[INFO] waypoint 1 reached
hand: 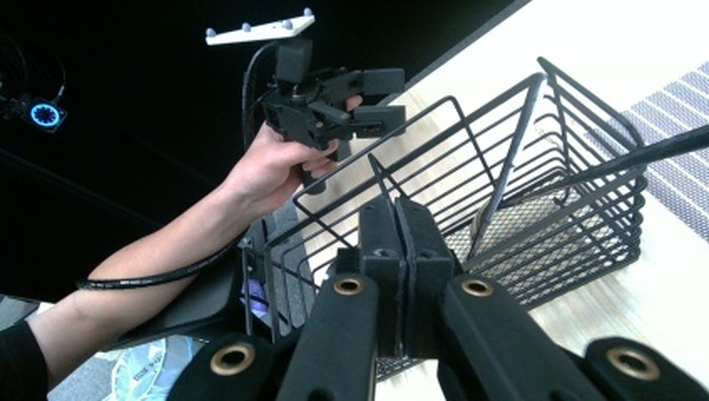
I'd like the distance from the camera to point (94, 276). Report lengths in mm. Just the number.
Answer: 392
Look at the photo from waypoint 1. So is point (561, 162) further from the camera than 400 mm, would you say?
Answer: no
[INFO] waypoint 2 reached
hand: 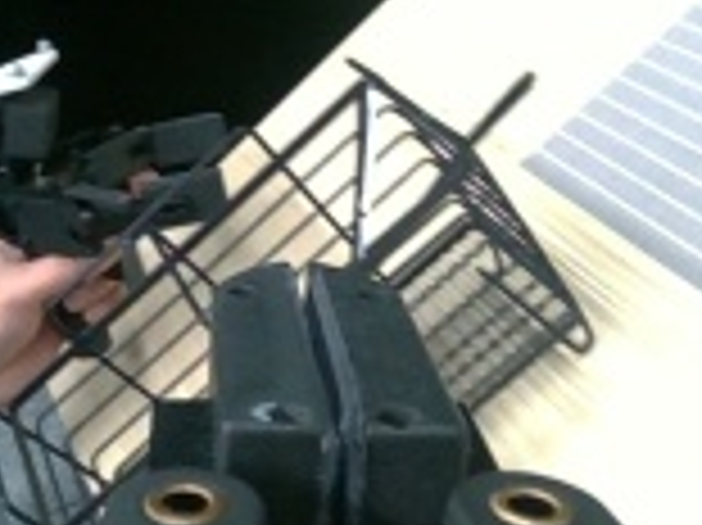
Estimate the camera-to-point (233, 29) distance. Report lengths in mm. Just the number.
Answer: 1305
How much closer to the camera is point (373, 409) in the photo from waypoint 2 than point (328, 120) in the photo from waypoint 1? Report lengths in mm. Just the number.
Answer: 204
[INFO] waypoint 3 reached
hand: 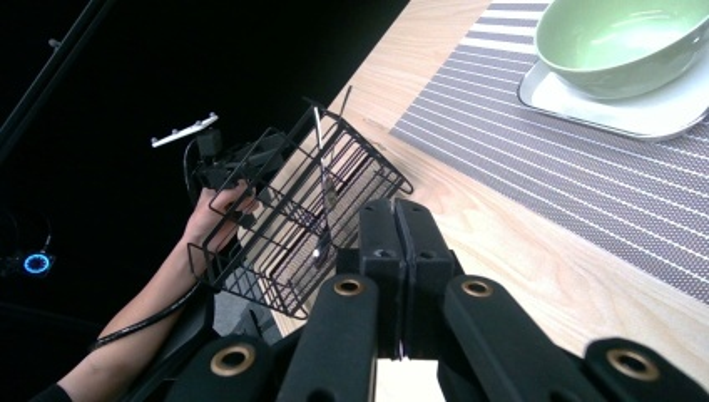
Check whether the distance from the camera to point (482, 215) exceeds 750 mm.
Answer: no
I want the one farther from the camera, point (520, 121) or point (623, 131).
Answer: point (520, 121)
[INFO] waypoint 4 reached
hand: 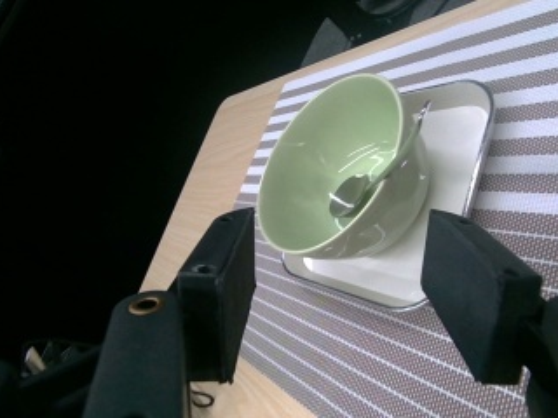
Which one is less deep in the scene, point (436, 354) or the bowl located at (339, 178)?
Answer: point (436, 354)
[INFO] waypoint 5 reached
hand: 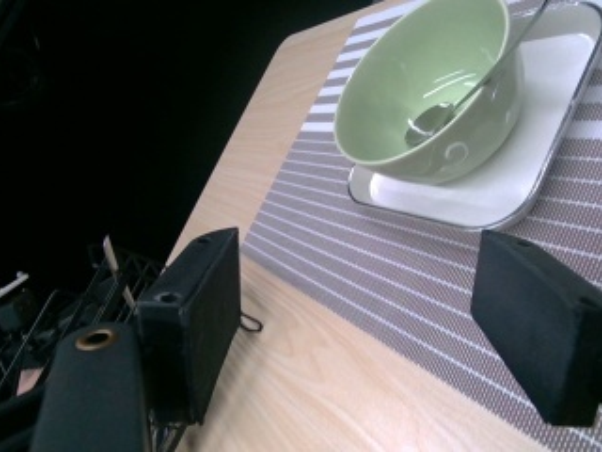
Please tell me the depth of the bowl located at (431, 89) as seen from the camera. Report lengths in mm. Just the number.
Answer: 290
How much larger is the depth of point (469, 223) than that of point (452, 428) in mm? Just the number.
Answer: 36
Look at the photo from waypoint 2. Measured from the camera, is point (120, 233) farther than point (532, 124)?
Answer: no
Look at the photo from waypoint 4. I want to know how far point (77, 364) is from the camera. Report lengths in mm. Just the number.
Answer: 69
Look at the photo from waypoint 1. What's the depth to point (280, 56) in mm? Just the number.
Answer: 296
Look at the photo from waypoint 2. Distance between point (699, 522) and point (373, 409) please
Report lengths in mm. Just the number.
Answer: 319
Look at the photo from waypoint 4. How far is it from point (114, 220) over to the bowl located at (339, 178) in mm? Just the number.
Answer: 1000
